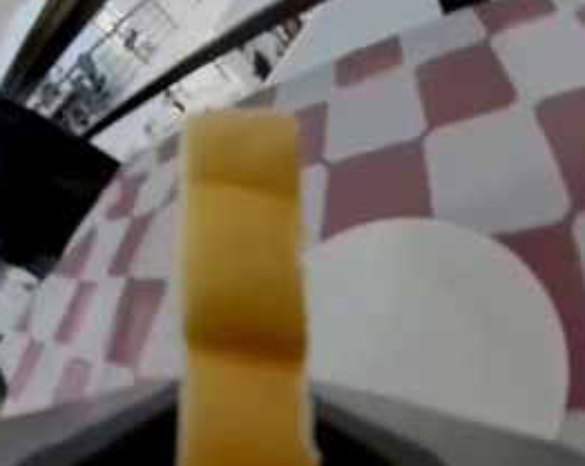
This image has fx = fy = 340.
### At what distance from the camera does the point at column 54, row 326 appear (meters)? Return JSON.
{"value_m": 0.336}

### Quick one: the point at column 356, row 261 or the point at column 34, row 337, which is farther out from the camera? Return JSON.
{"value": "point at column 34, row 337"}

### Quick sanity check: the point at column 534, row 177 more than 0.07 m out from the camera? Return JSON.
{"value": true}

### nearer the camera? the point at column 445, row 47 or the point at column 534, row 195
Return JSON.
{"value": "point at column 534, row 195"}

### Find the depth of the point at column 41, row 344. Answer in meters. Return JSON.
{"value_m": 0.330}

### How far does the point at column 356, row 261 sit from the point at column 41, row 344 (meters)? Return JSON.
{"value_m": 0.387}

